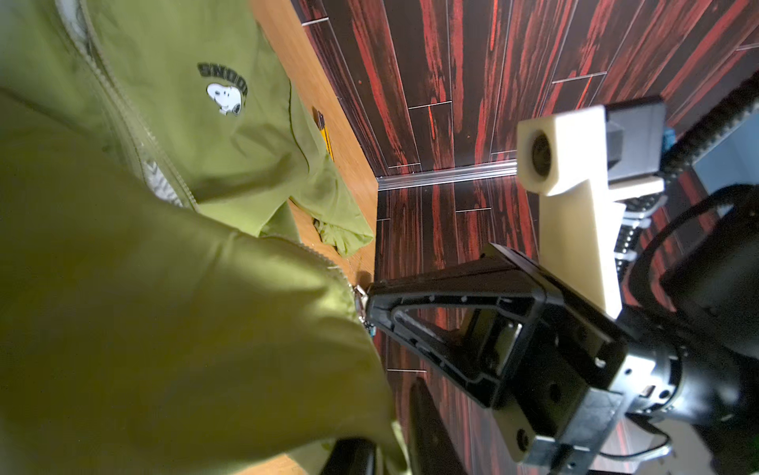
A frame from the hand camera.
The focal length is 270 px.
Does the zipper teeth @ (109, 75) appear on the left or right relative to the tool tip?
Left
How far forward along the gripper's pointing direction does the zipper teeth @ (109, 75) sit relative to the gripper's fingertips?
Approx. 15 centimetres
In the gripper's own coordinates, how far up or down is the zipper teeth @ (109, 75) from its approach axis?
Up by 10 centimetres
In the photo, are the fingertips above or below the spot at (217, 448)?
Above
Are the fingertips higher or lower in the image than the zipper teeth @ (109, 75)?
Lower
